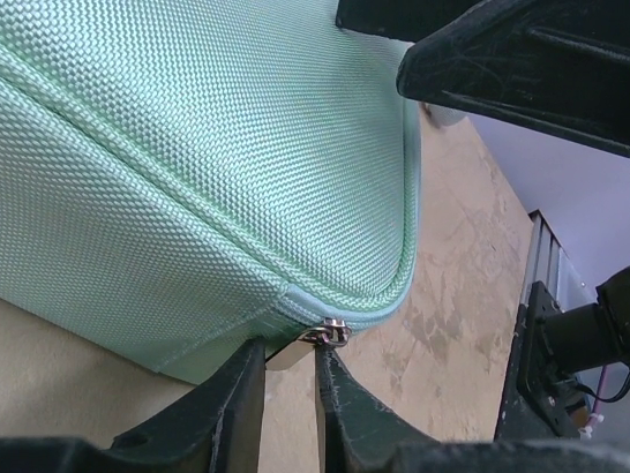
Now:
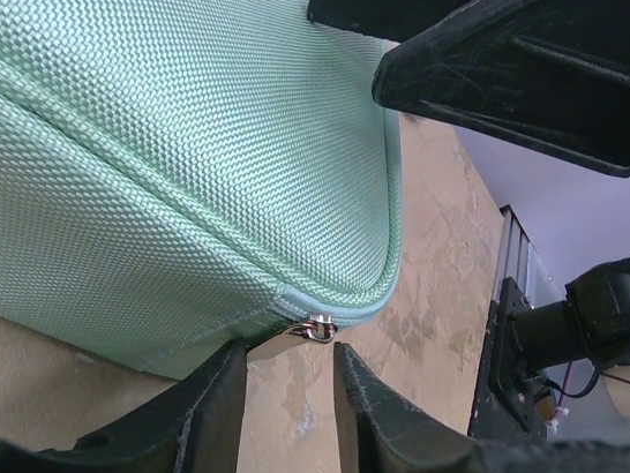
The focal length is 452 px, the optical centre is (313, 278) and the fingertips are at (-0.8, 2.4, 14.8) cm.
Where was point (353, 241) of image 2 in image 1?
[366, 243]
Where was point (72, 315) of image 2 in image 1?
[92, 312]
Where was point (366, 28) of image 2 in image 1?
[392, 31]
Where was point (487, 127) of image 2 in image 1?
[507, 115]
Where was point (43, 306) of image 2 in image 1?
[66, 302]
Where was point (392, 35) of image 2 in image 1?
[417, 37]
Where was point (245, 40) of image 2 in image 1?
[267, 46]
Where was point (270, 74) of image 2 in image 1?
[291, 79]
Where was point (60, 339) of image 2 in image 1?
[82, 336]
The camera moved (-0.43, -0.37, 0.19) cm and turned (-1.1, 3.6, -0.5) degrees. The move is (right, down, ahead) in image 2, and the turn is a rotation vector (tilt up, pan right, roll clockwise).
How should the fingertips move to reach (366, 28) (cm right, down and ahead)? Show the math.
Same point in image 1: (392, 31)
Lens distortion: small
Without the rotation = (392, 31) rotated by (1.1, -3.6, 0.5) degrees = (366, 23)
Parallax in y = 23 - 28 = -5 px, too small to triangulate
Estimated depth ≈ 19.1 cm
Right of the camera = (x - centre x) · depth / focal length = (366 - 313) · 19.1 / 452 = 2.2 cm
Down from the camera = (y - centre y) · depth / focal length = (28 - 278) · 19.1 / 452 = -10.6 cm
From the fingertips = (right, down, depth) - fingertips = (2.2, -10.6, 19.1) - (-0.8, 2.4, 14.8) = (3.0, -13.0, 4.3) cm
Between the fingers? no
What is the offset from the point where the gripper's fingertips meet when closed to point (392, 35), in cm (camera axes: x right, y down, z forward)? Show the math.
Same point in image 1: (417, 37)
Lens distortion: small
Without the rotation = (417, 37) rotated by (1.1, -3.6, 0.5) degrees = (391, 30)
Parallax in y = 30 - 35 = -5 px, too small to triangulate
Estimated depth ≈ 19.6 cm
Right of the camera ≈ 3.5 cm
Down from the camera ≈ -10.7 cm
From the fingertips = (right, down, depth) - fingertips = (3.5, -10.7, 19.6) - (-0.8, 2.4, 14.8) = (4.3, -13.1, 4.8) cm
Between the fingers? no
